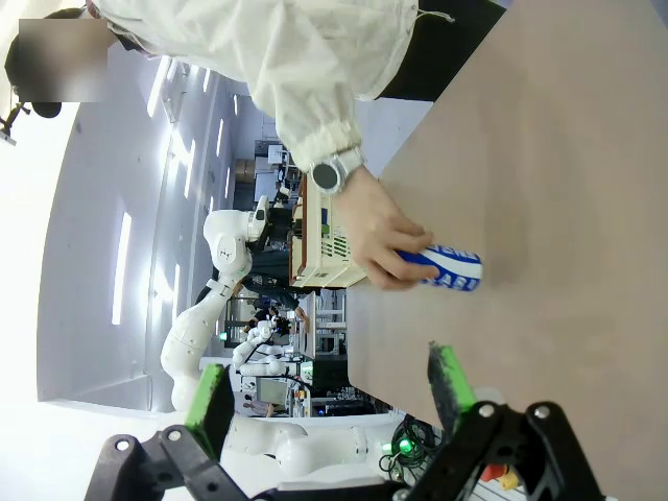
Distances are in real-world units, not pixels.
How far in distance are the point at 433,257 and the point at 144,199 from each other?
3.56 m

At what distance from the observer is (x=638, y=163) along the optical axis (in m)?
0.25

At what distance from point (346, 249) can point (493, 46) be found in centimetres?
59.6

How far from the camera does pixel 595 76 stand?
0.29 metres

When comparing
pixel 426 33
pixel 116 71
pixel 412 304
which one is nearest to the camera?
pixel 426 33

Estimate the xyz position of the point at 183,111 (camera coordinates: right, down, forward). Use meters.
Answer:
(-1.797, -1.731, 3.971)

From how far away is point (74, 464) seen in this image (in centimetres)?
130.9

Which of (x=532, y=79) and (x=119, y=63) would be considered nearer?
(x=532, y=79)

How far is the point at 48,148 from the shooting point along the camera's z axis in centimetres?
172.6

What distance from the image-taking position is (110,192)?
8.568 ft

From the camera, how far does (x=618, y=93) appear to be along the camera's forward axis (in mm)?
262

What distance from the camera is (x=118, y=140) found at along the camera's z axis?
2.64 meters

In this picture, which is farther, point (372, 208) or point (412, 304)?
point (412, 304)

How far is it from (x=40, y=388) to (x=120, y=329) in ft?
4.11

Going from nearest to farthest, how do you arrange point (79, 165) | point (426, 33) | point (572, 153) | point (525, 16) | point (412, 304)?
point (572, 153) < point (525, 16) < point (426, 33) < point (412, 304) < point (79, 165)

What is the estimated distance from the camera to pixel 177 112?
385.6 cm

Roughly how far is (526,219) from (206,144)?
495.1 cm

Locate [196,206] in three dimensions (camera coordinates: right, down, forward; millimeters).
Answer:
(-1833, -675, 4728)

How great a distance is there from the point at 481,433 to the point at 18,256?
7.707 feet

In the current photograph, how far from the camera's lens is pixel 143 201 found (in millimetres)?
3306

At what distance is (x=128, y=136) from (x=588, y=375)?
11.396 feet

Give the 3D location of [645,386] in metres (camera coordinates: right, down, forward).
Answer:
(0.273, 0.114, 0.231)

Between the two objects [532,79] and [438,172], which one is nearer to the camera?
[532,79]
